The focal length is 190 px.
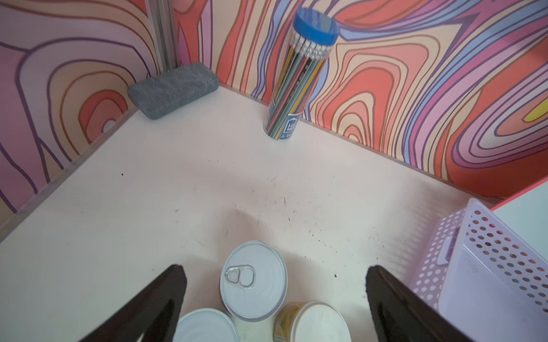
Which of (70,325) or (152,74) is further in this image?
(152,74)

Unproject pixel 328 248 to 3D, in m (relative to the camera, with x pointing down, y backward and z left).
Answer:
(0.123, -0.315, -0.088)

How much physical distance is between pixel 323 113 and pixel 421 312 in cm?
44.7

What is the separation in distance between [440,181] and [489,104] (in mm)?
199

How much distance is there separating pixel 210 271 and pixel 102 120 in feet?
1.049

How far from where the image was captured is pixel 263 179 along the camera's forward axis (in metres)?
0.350

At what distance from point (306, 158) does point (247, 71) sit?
0.766 feet

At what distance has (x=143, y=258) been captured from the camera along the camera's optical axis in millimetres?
243

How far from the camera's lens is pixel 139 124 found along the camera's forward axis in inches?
13.42

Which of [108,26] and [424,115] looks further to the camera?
[424,115]

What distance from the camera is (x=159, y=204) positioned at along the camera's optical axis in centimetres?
28.2

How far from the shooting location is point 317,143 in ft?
1.427

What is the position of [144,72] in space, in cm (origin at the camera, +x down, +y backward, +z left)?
(-18.8, -39.9, 27.1)

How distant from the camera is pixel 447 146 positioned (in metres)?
0.456

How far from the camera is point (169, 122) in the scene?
1.179ft

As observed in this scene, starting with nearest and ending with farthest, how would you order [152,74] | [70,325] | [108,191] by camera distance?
1. [70,325]
2. [108,191]
3. [152,74]

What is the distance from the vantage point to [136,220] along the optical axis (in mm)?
263

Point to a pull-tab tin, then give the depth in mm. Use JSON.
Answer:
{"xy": [253, 279], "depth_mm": 210}
